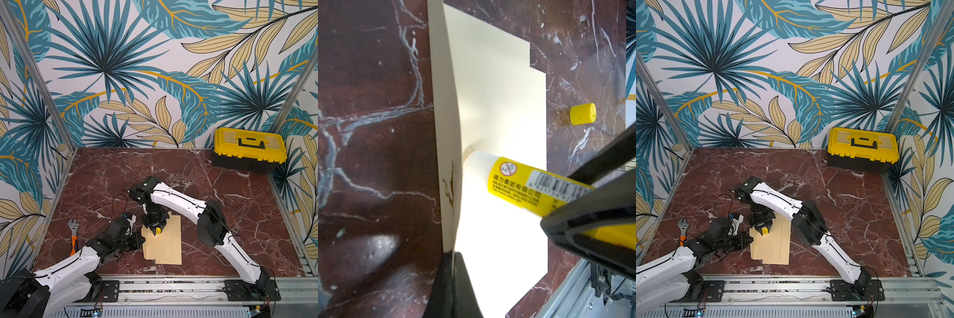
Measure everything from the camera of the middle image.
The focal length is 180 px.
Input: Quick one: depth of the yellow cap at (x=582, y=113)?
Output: 26.9 centimetres
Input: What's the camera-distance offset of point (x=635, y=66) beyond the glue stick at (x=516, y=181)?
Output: 50.5 centimetres
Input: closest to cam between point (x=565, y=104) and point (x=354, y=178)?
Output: Point (x=354, y=178)
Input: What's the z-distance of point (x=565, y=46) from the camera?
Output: 26.3 centimetres
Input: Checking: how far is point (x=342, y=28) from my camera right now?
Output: 7.5 centimetres
